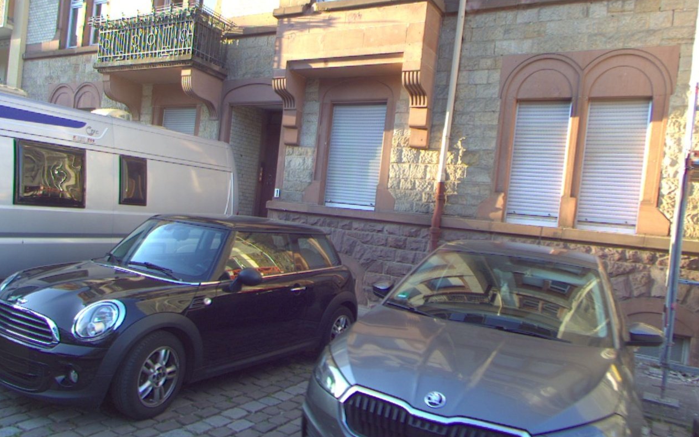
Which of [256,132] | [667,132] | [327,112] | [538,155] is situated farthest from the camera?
[256,132]

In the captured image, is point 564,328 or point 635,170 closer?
point 564,328

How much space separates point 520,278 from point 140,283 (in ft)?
9.20

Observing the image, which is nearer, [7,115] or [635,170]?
[7,115]

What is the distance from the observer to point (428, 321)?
3373 millimetres

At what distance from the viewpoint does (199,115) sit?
11570 mm

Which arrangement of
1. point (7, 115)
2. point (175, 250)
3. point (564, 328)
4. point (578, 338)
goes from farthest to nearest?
point (7, 115) > point (175, 250) > point (564, 328) > point (578, 338)

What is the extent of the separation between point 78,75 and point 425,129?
31.6 ft

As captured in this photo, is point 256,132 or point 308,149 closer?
point 308,149

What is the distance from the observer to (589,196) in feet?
26.3

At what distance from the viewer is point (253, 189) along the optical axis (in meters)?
12.1

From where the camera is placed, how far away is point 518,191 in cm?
845

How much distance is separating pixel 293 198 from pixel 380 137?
198cm

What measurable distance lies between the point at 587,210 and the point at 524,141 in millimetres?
1356

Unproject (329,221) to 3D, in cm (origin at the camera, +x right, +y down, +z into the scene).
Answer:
(-36, 6, 969)

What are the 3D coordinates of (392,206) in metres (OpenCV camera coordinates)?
(0.72, -0.19, 9.26)

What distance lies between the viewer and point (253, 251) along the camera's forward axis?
6572 millimetres

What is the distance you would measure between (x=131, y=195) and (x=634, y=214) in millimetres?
6733

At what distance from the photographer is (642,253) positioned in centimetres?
735

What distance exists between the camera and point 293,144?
10.2m

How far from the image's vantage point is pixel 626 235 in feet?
24.4

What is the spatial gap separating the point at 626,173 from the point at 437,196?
104 inches

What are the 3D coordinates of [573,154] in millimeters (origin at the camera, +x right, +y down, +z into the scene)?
(3193, -866, 7965)
